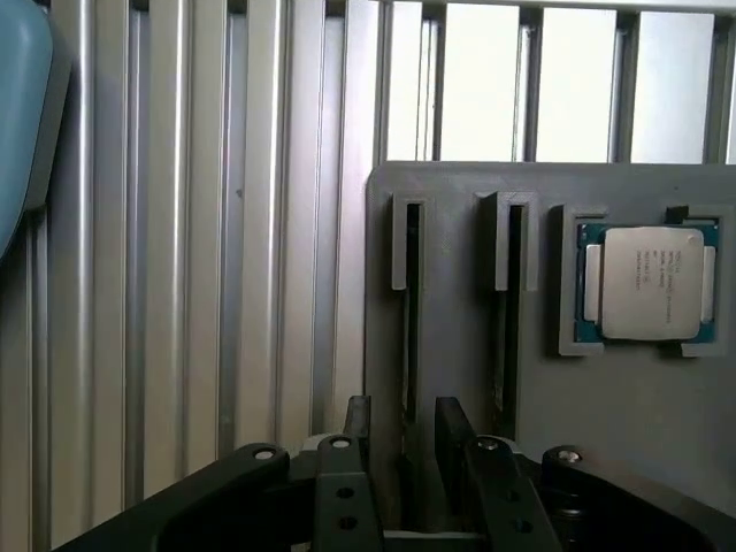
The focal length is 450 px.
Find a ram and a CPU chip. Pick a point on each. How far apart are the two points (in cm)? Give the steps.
Ram: pixel (411, 346), depth ≈ 17.8 cm
CPU chip: pixel (644, 282), depth ≈ 16.7 cm
Offset across the image ≈ 8.9 cm
Depth offset = 17.8 - 16.7 = 1.1 cm
Straight-line distance = √(offset across the image² + depth offset²) = √(8.9² + 1.1²) = 9.0 cm
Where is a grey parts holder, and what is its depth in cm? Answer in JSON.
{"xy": [460, 346], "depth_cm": 18.3}
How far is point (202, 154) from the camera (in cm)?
18.9
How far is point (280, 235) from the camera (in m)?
0.192
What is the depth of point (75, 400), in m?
0.193
